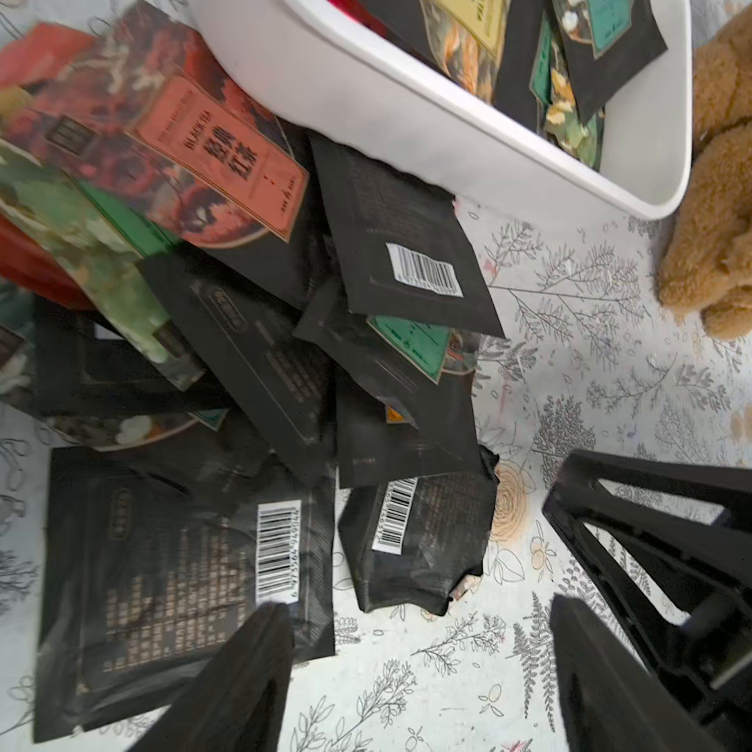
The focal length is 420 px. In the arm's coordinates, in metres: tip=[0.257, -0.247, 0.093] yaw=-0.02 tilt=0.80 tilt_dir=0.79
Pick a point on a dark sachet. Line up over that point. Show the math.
Dark sachet: at (162, 570)
Where the gripper would land: (289, 534)
Error right in the image ~ -0.042 m
Error up in the image ~ -0.004 m
Image right, in the arm's axes = (cos(yaw), sin(yaw)) = (cos(-0.02), sin(-0.02)) = (1.000, -0.020)
Image up, in the arm's axes = (-sin(yaw), cos(yaw)) = (0.020, 1.000)
Move = error right * image right + error up * image up = -0.042 * (1.000, -0.020) + (-0.004) * (0.020, 1.000) = (-0.042, -0.003) m
Target = tip + move = (0.257, -0.247) + (-0.042, -0.003) = (0.215, -0.250) m
Distance to move = sqrt((-0.042)**2 + (-0.003)**2) = 0.042 m
Lined up before moving (within 0.02 m)? 0.042 >= 0.02, so no
